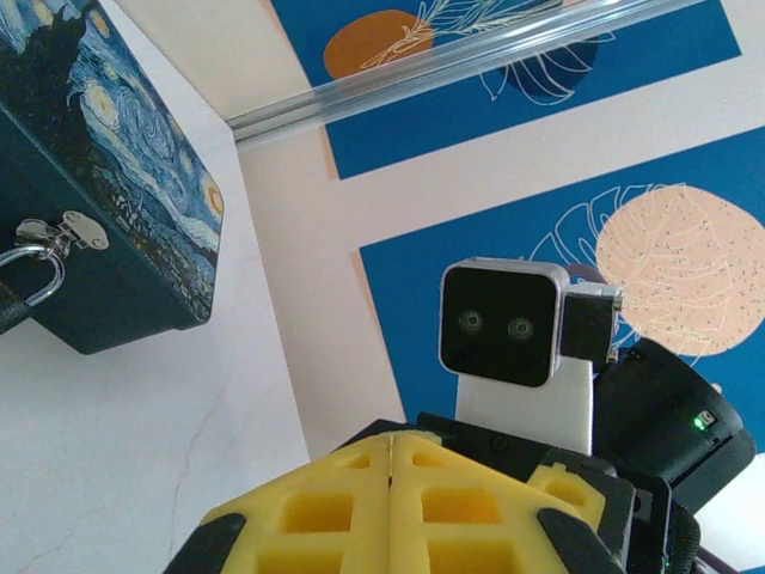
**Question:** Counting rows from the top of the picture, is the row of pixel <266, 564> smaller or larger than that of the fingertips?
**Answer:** larger

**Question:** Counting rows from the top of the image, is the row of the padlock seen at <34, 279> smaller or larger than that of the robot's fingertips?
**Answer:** smaller

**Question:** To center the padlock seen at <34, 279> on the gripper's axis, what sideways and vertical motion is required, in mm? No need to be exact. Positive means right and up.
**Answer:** -163, -20

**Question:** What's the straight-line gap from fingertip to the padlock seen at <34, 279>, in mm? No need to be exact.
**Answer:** 204

